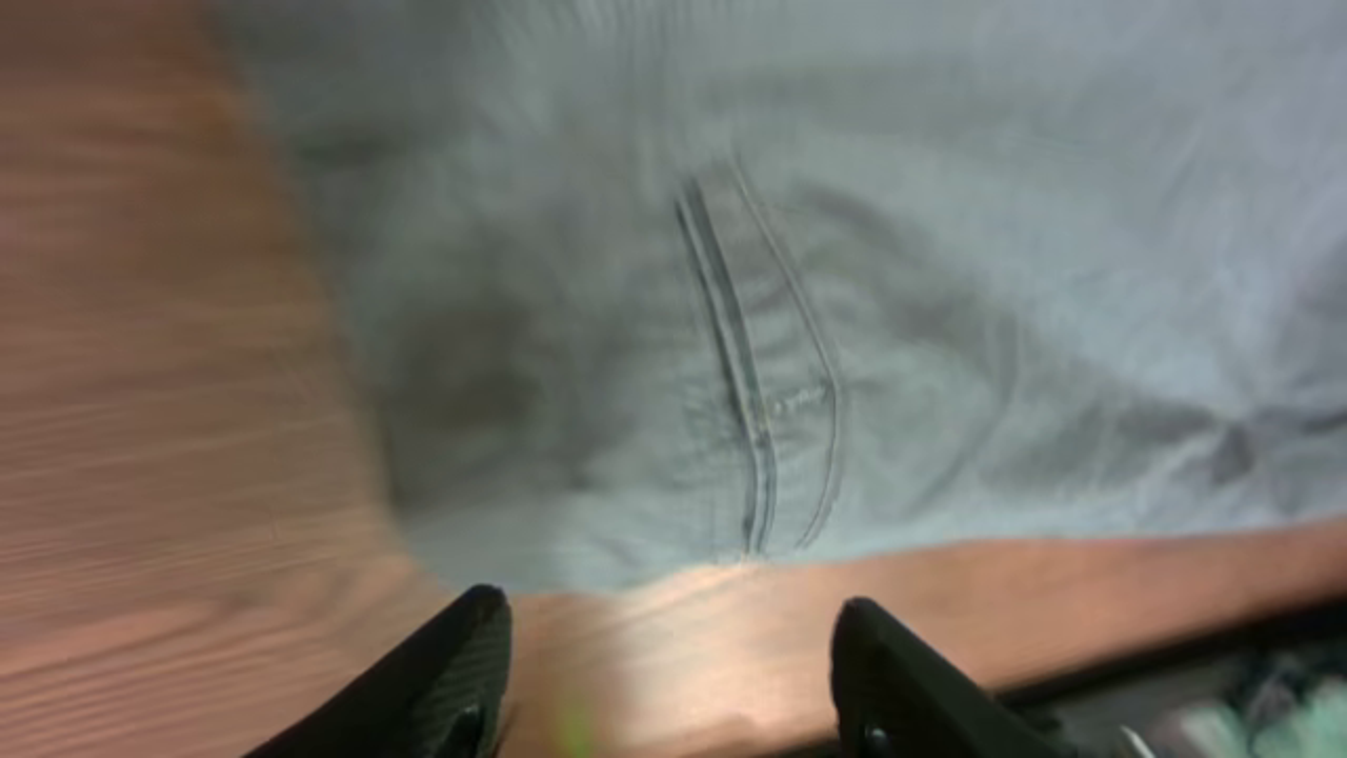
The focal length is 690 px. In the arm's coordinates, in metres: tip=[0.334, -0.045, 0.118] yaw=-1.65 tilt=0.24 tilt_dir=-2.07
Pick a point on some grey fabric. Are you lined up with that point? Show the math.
Grey fabric: pixel (845, 276)
Spot straight below the gripper: (581, 273)
Error right in the picture ≈ 0.085 m
Error up in the picture ≈ -0.008 m
Picture right, in the arm's axes = (cos(yaw), sin(yaw)) = (cos(-1.65), sin(-1.65)) = (-0.079, -0.997)
Picture up, in the arm's axes = (-sin(yaw), cos(yaw)) = (0.997, -0.079)
Move = error right * picture right + error up * picture up = 0.085 * (-0.079, -0.997) + (-0.008) * (0.997, -0.079) = (-0.015, -0.084) m
Target = tip + move = (0.334, -0.045) + (-0.015, -0.084) = (0.319, -0.129) m
Length of the move = sqrt((-0.015)^2 + (-0.084)^2) = 0.085 m
Lined up (within 0.02 m)? 0.085 >= 0.02, so no
